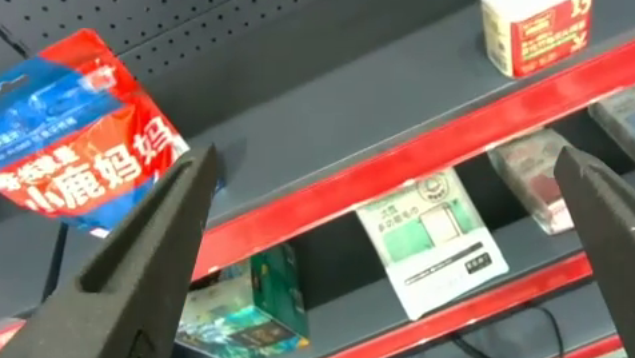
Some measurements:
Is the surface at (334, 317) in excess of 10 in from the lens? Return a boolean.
True
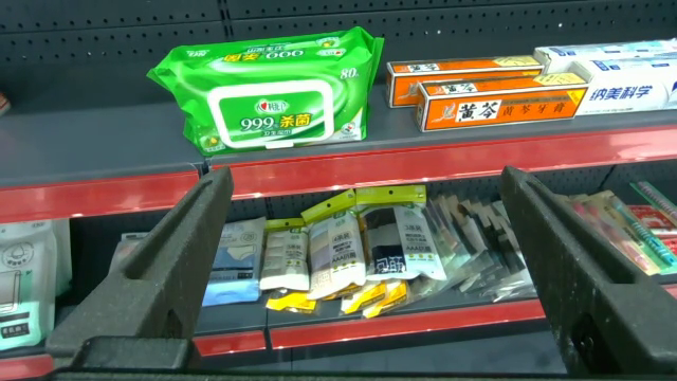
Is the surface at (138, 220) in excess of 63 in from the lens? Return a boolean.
False
